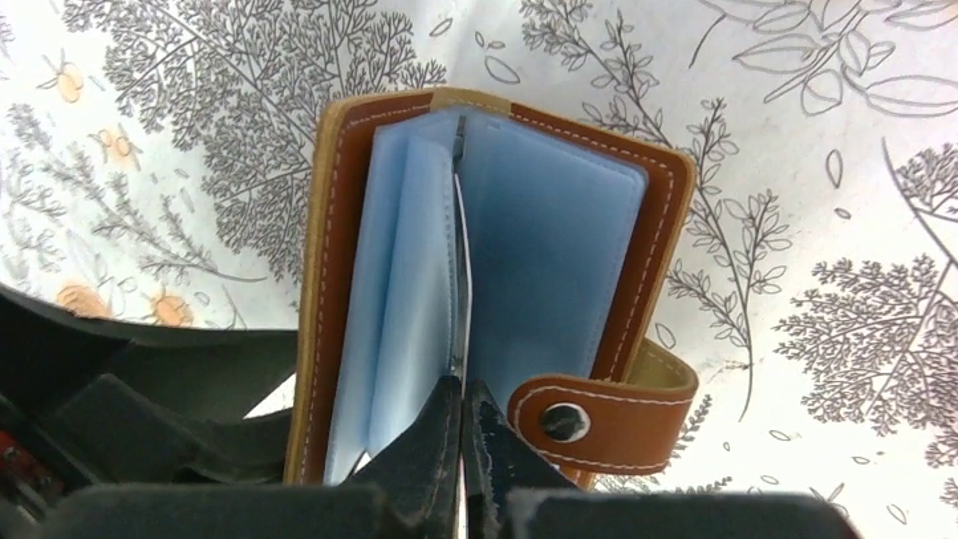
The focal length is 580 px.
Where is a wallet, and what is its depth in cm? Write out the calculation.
Location: (495, 226)
Edge pixels: (303, 285), (660, 288)
Size in the image = sqrt((660 - 303)^2 + (288 - 285)^2) = 357 px
Physical size: about 7.9 cm
Distance from the camera = focal length * physical size / size in the image = 580 * 7.9 / 357 = 12.8 cm
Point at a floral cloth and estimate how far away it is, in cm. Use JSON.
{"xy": [839, 100], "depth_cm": 13.2}
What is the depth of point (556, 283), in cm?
13.1
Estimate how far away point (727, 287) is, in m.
0.15
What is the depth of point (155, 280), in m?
0.23
